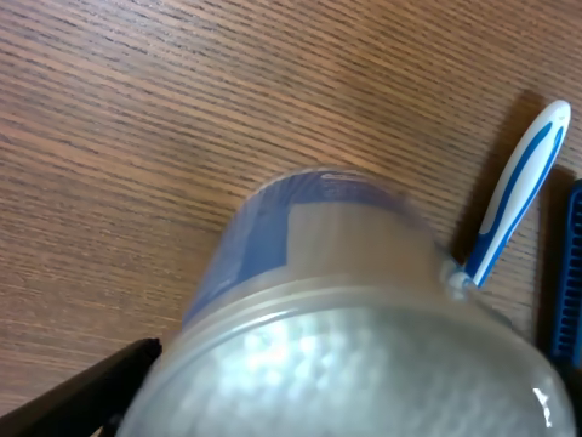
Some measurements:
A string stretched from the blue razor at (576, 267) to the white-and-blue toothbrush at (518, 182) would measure 4 centimeters.
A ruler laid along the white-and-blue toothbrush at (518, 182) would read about 7 centimeters.
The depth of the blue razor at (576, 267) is 15 centimeters.
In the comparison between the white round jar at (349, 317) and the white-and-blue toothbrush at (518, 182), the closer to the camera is the white round jar.
